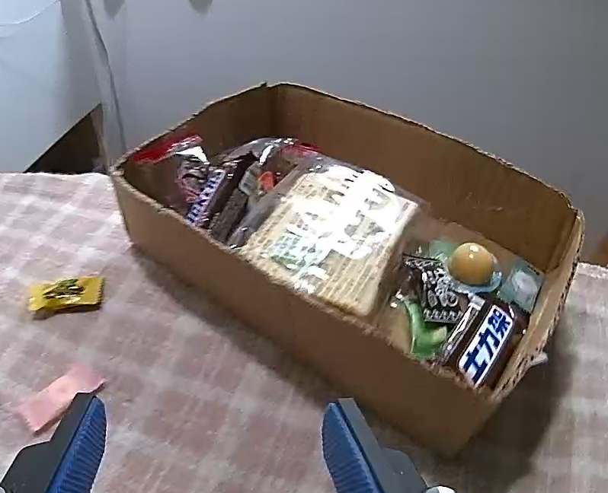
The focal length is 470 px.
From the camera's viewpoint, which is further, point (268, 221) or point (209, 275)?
point (268, 221)

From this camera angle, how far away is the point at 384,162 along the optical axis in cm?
34.1

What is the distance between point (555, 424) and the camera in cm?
21.8

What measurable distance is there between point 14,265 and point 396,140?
0.958ft

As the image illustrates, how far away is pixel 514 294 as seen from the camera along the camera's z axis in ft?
0.869

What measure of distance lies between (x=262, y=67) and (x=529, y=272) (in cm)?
55.6

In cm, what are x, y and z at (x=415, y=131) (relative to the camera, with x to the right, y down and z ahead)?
(8.0, -8.0, 31.6)

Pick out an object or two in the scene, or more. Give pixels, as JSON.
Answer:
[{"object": "flat pink wrapped sweet", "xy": [59, 397]}]

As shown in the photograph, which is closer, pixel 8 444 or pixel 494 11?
pixel 8 444

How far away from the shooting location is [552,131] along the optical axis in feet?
2.143

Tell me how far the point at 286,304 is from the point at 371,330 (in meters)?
0.047

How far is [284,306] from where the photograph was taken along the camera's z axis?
21.5cm

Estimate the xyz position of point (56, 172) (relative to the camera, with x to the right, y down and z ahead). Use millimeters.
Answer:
(-475, -155, 822)

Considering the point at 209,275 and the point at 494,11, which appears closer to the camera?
the point at 209,275

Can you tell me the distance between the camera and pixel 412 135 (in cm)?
32.0

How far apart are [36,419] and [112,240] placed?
147 millimetres

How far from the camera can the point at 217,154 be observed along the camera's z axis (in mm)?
349

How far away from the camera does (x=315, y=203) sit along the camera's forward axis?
27.9 cm
